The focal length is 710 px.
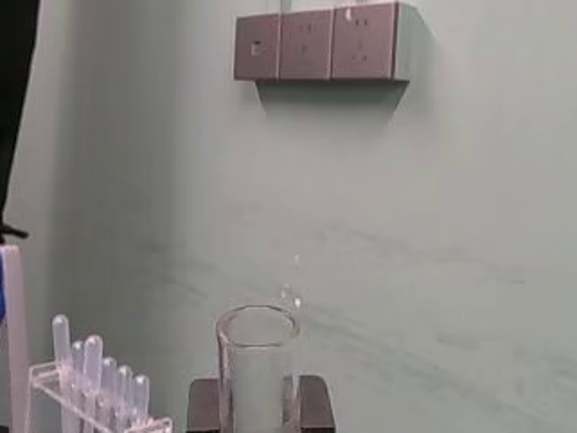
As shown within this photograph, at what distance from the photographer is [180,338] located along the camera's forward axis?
1124mm

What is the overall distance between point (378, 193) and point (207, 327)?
376 millimetres

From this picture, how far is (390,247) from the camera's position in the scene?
0.839 m

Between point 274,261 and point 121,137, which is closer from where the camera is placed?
point 274,261

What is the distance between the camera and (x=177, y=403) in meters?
1.137

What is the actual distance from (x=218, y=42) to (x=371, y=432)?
22.62 inches

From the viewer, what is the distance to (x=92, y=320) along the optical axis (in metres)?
1.313

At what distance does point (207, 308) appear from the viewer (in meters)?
1.075

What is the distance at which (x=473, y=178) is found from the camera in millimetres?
762

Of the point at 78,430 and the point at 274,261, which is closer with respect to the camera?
the point at 78,430

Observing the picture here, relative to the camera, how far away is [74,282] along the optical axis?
1.360m

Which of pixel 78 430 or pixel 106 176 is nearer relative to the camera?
pixel 78 430

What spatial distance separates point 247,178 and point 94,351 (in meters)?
0.442

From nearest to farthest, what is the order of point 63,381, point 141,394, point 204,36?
point 141,394, point 63,381, point 204,36

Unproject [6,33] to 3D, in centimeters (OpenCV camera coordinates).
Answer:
(-50.7, -32.9, 120.5)

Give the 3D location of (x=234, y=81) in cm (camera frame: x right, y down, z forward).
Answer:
(-7.9, -19.6, 101.4)

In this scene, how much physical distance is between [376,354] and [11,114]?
805 millimetres

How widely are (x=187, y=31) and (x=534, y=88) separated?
573 millimetres

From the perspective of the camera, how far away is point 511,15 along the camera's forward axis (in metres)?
0.723

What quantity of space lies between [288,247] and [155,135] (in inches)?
13.61

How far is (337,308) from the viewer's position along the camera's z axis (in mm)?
900

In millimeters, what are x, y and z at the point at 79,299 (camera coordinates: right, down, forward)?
(-400, 159, 1344)

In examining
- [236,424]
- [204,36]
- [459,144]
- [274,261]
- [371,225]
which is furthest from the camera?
[204,36]
